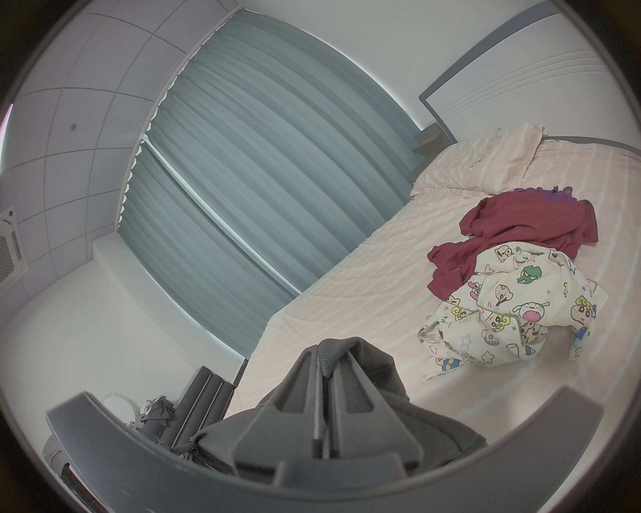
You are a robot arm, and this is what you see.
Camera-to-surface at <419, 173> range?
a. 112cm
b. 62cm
a
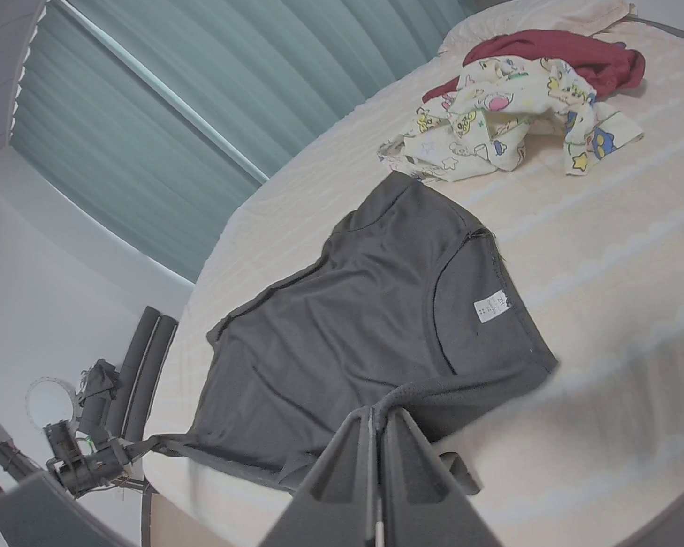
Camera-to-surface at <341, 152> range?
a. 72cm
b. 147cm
a
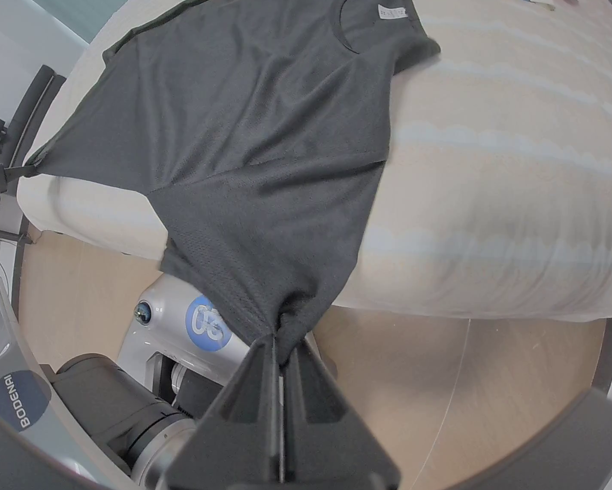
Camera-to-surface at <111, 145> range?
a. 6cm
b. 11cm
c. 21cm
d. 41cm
c
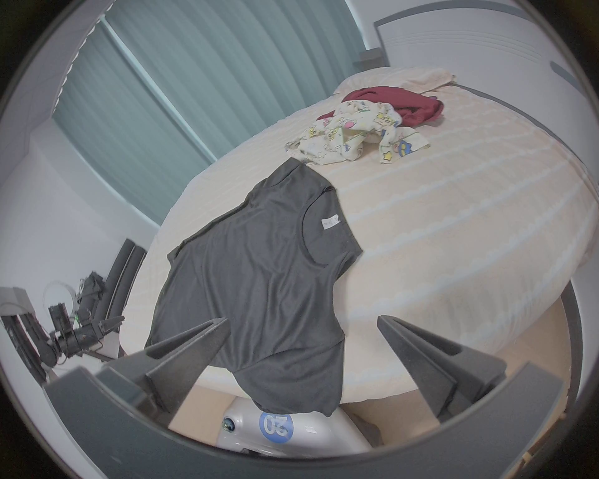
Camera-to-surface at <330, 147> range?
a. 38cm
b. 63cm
a
